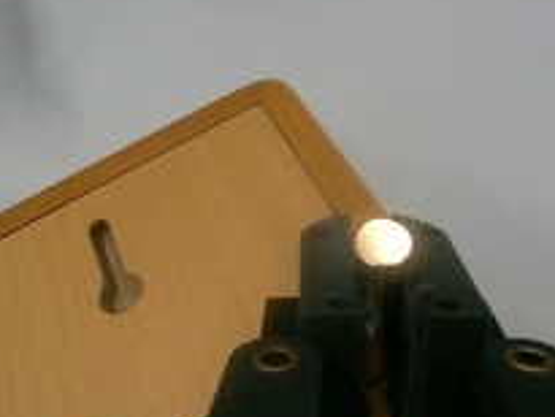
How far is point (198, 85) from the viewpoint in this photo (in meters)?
0.233

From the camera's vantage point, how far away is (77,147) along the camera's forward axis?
0.217 metres

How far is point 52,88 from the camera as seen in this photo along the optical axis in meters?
0.243

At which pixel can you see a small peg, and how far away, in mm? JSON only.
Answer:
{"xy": [383, 242], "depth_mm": 96}

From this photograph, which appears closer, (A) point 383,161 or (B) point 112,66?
(A) point 383,161

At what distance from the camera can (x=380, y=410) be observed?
84 millimetres

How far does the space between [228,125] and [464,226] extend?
7.7cm

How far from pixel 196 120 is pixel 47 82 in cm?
12.2

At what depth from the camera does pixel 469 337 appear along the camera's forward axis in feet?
0.240

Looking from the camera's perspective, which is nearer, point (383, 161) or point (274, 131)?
point (274, 131)

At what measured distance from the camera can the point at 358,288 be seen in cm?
8.4

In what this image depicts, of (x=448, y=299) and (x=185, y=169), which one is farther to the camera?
(x=185, y=169)

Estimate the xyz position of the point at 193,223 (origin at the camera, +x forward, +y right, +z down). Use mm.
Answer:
(122, -17, 3)

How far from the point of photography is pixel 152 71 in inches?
9.53

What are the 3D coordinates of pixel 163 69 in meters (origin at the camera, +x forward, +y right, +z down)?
(0.243, -0.045, -0.056)

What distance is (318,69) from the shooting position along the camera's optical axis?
232mm

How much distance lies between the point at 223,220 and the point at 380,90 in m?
0.120

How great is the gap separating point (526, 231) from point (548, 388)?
115 mm
